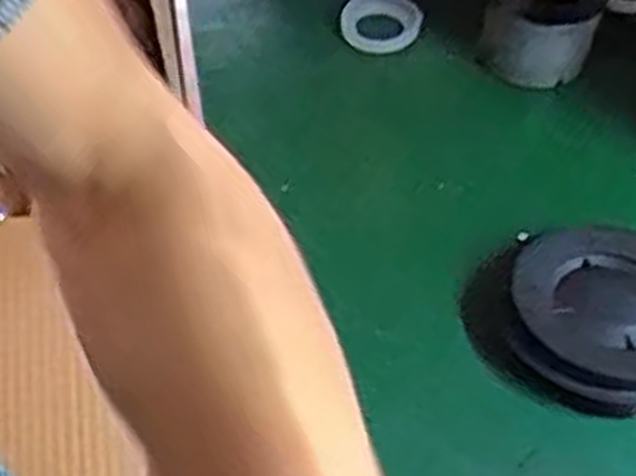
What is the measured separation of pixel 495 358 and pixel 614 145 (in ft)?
0.73

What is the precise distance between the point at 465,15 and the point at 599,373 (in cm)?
30.5

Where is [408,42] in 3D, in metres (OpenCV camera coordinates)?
(0.065, -0.145, 0.766)

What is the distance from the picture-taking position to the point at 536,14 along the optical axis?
697 millimetres

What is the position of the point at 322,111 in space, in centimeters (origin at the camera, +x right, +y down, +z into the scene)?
(0.2, -10.2, 81.8)

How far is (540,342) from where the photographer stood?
554mm

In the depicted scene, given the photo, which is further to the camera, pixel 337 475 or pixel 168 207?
pixel 168 207

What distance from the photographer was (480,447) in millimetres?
549

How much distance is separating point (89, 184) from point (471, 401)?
0.33 metres

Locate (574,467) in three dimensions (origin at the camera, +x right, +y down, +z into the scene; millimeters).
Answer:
(133, 120, 522)

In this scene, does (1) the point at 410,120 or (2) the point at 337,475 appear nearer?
(2) the point at 337,475

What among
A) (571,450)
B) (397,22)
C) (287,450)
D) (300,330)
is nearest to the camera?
(287,450)

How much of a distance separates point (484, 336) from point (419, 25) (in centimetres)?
27.9

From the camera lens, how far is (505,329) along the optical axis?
567 millimetres

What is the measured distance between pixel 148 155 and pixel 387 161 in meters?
0.50

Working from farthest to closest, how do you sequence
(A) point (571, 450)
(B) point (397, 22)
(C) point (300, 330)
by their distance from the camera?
(B) point (397, 22)
(A) point (571, 450)
(C) point (300, 330)

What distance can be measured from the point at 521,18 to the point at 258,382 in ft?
1.67

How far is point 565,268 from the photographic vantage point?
0.60 meters

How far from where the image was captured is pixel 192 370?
0.916 feet

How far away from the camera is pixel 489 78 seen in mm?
741

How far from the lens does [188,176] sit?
0.30m

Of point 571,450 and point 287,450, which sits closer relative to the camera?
point 287,450

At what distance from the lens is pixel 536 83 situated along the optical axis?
739 mm
